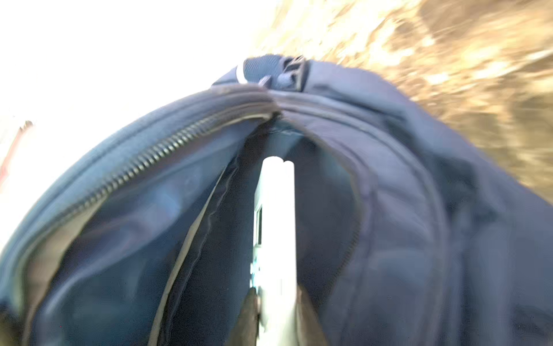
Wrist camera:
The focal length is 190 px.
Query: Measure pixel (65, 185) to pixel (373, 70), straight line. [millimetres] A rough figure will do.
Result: The 3D distance between pixel (65, 185) and pixel (373, 70) comes to 226 mm.
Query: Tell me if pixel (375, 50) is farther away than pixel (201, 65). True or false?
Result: False.
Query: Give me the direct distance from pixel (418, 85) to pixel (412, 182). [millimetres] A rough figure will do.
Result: Straight-line distance, pixel (418, 85) to pixel (412, 182): 90 mm.
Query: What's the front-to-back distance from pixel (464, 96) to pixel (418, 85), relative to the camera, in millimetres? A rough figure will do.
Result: Pixel (418, 85) is farther from the camera than pixel (464, 96) by 22 mm.
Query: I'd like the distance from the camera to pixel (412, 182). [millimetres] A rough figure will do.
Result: Seen from the camera, pixel (412, 182) lies at a depth of 111 mm.
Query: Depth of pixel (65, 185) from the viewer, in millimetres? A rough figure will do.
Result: Pixel (65, 185) has a depth from the camera of 65 mm.
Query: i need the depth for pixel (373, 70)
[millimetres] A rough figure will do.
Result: The distance from the camera to pixel (373, 70) comes out to 186 mm.
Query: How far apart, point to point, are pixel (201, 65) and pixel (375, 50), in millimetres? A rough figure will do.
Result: Measured point to point, pixel (201, 65) and pixel (375, 50) are 439 mm apart.
